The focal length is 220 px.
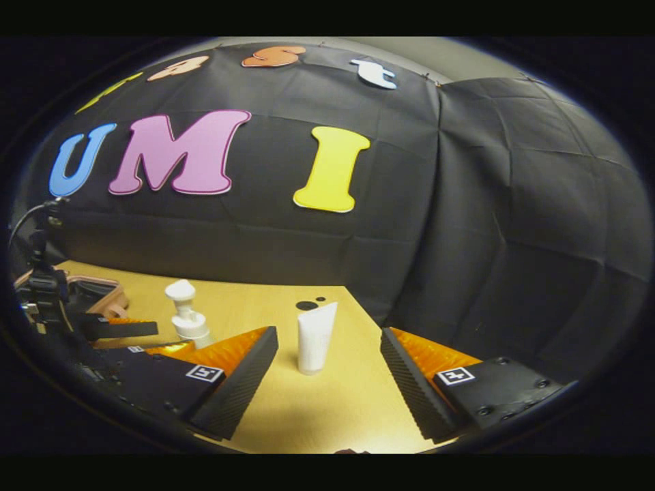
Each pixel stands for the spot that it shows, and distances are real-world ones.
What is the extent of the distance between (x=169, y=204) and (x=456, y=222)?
2.742ft

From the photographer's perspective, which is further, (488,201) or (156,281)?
(488,201)

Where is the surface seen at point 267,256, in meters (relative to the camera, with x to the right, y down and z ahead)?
(-0.158, 0.033, 0.555)

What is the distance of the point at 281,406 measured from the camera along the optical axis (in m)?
0.196

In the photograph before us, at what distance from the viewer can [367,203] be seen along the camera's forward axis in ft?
1.937

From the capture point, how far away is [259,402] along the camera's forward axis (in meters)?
0.194

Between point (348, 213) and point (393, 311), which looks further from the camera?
point (393, 311)

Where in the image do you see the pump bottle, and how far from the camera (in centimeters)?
(187, 321), 20.4 centimeters

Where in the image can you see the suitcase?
[95,293]

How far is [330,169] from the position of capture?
0.526 m

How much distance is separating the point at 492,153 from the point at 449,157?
166 mm

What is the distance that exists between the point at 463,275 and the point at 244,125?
78.6cm

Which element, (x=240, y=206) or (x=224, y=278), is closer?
(x=240, y=206)

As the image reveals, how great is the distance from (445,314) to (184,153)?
0.927 meters

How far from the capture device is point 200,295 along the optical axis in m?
0.448

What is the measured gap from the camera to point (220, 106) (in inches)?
15.00

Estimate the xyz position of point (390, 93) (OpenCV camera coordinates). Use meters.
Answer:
(0.203, -0.566, 0.510)

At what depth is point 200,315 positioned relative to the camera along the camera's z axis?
22.3 centimetres

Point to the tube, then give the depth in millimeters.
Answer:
(315,337), 239 millimeters

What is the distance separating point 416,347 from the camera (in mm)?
105
